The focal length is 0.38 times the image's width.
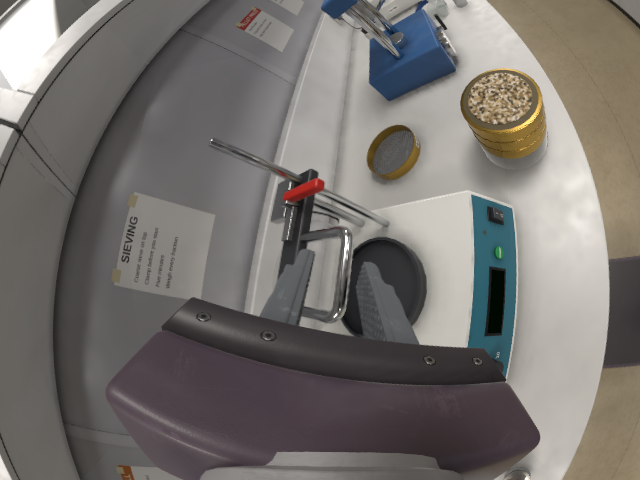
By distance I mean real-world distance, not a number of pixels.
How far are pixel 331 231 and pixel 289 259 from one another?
70 mm

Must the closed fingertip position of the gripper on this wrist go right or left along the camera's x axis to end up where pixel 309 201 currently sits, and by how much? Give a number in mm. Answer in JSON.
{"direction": "left", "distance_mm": 25}

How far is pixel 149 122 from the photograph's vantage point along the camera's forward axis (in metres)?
0.443

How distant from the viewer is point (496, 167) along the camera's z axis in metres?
0.363

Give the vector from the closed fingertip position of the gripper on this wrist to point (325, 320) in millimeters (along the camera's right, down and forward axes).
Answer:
(-7, 48, 21)

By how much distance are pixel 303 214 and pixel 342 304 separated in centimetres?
12.1

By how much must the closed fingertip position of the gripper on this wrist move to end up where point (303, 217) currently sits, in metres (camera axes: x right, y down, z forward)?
(-0.031, -0.049, 0.092)

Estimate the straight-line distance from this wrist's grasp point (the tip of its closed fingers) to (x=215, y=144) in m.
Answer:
0.180

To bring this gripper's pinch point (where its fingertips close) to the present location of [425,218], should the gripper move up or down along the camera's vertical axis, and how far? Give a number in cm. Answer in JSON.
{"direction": "up", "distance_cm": 5.7}

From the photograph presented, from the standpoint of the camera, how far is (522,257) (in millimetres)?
299

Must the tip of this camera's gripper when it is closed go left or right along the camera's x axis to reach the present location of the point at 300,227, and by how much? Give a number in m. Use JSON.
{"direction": "left", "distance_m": 0.034}

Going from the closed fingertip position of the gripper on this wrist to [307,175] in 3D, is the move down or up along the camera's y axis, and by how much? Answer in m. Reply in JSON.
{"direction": "up", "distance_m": 0.103}

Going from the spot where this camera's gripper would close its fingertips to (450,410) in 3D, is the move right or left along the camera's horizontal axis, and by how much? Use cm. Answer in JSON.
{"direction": "right", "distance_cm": 2.0}

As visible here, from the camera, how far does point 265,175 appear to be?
0.650 metres

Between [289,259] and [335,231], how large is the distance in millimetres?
75

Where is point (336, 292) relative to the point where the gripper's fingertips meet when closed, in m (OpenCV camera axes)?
(0.002, 0.022, 0.019)

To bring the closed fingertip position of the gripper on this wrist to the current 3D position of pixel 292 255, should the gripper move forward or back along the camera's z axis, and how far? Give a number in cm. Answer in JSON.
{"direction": "forward", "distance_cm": 8.6}

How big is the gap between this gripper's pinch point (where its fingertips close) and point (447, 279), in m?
0.205

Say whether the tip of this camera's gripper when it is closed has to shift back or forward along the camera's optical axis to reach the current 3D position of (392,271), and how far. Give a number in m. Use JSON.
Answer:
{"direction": "forward", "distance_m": 0.178}

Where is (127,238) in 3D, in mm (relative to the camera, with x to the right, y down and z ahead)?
(-418, -3, 409)
